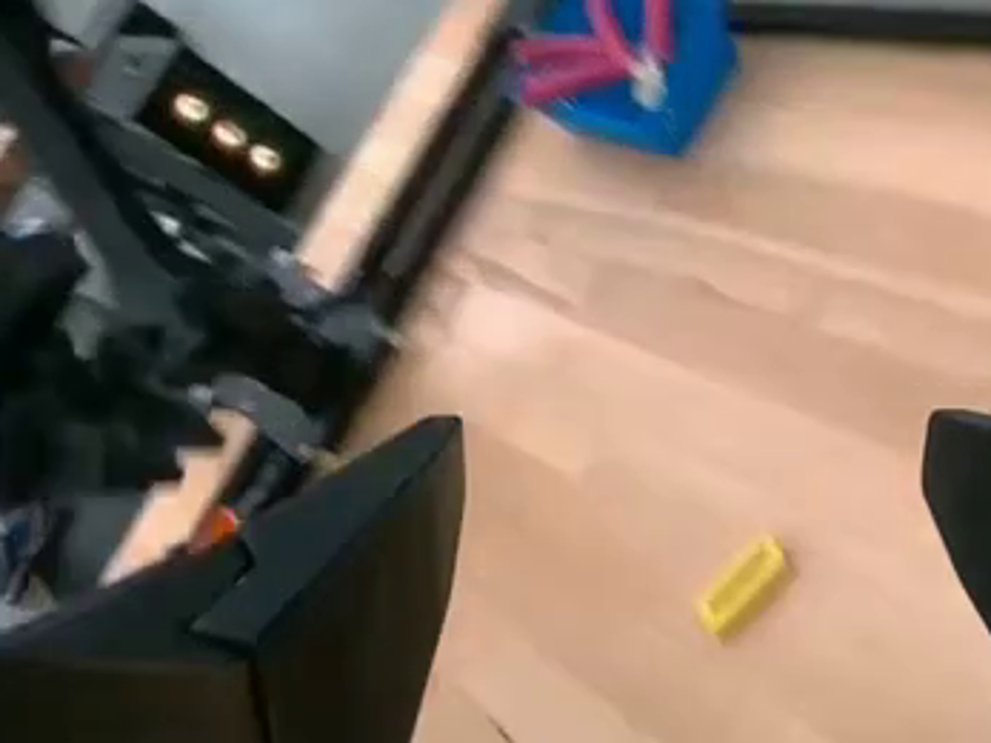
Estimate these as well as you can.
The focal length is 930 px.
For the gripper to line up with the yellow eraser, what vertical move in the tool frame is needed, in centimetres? 26.0 down
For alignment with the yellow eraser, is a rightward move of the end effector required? yep
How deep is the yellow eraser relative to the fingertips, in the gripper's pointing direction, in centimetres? 29.9
